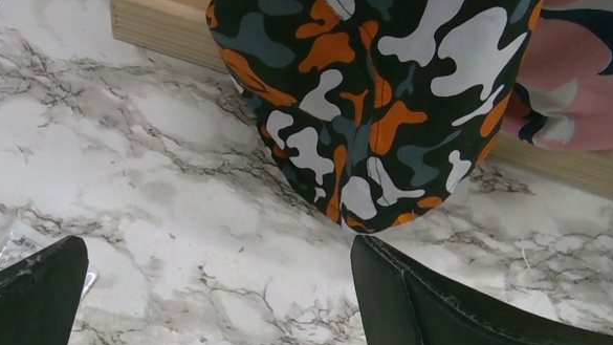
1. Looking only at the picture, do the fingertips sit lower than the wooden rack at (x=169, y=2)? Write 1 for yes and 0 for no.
1
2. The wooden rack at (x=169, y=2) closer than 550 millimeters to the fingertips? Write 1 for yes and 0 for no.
1
